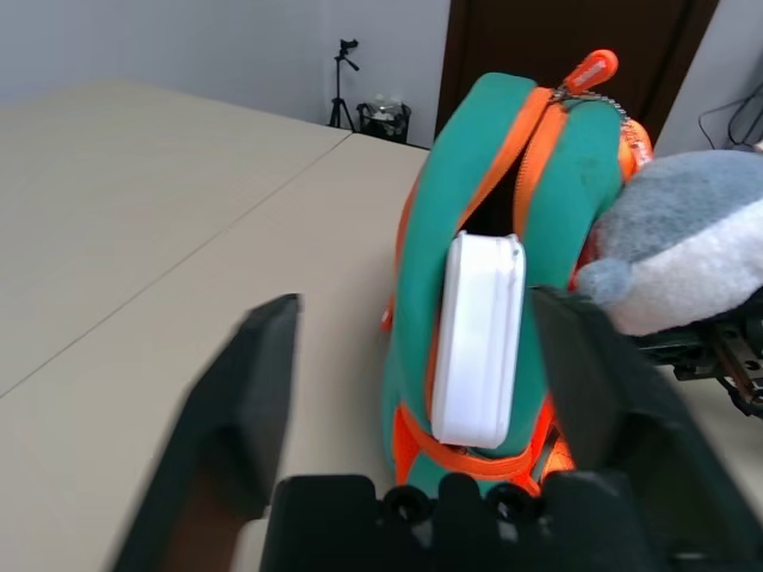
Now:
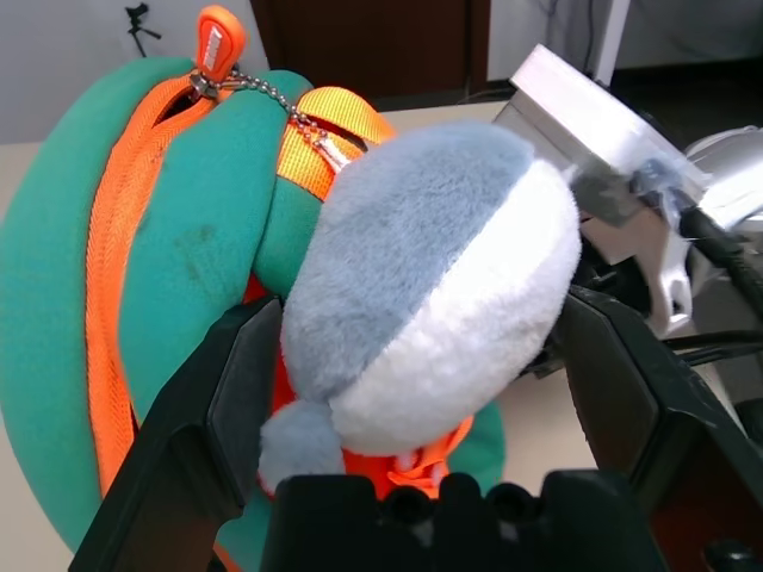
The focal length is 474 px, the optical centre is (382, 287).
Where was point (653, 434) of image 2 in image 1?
on the gripper
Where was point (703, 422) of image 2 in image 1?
on the gripper
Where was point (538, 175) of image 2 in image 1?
out of view
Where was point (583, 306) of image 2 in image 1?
on the gripper
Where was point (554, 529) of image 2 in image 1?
on the gripper
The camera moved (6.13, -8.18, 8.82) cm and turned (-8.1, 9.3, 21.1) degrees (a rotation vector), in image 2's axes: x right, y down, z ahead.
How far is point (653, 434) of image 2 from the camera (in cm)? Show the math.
Same point in image 1: it moves with the camera, so can't triangulate
Depth: about 7.5 cm
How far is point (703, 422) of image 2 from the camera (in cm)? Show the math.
Same point in image 1: it moves with the camera, so can't triangulate
Depth: about 7.1 cm
